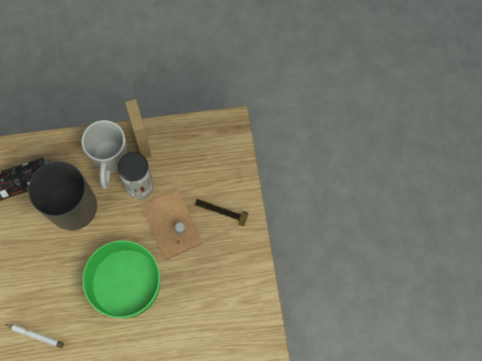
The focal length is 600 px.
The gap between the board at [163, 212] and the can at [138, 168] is 0.4 inches.
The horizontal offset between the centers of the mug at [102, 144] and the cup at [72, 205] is 4.8 inches.
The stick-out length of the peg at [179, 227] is 1.8 inches.
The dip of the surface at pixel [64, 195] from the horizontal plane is 0 degrees.
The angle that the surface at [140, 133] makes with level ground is 90 degrees.
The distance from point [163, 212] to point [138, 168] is 5.4 inches.
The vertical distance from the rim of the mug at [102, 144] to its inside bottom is 3.5 inches.
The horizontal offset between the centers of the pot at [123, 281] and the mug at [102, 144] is 9.8 inches.
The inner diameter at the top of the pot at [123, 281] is 5.1 inches.
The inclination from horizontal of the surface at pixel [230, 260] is 0 degrees.
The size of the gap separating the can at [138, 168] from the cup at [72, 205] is 2.3 inches.
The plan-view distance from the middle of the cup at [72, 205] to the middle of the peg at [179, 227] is 8.4 inches.
